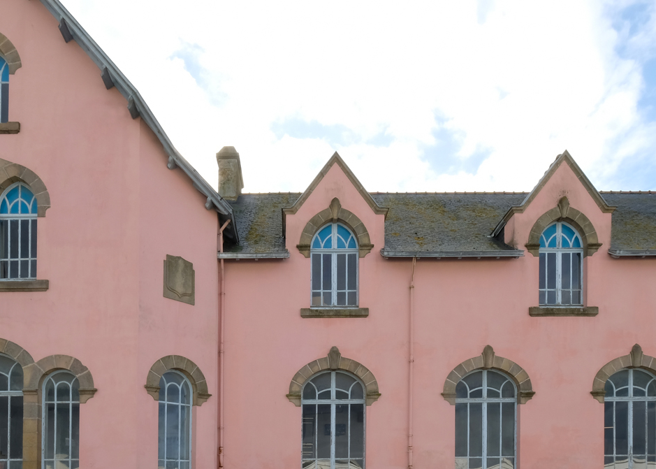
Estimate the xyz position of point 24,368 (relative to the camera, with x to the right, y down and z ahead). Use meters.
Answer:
(-5.79, 2.54, 15.98)

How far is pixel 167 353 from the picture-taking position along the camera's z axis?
16763 millimetres

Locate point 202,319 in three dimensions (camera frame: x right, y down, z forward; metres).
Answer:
(-2.66, 1.79, 17.78)

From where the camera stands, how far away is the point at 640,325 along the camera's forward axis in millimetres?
18399

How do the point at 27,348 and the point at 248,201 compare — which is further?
the point at 248,201

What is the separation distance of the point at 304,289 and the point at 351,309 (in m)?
1.13

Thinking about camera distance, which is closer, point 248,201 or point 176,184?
point 176,184

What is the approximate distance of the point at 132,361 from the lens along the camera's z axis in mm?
15998

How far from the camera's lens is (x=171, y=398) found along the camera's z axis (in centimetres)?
1704

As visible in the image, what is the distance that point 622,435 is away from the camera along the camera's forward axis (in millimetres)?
18362

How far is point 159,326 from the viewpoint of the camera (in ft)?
54.5

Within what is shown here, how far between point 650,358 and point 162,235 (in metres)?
10.8

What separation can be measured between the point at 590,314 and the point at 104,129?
434 inches

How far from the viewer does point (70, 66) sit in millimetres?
16563

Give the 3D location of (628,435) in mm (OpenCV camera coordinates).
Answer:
(6554, 4387, 18331)

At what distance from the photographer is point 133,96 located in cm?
1616

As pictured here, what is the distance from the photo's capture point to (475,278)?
60.5 feet

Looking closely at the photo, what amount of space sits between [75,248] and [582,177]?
10.9 m

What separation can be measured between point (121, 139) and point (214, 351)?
4.93 m

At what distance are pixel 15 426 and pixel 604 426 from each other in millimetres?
12214
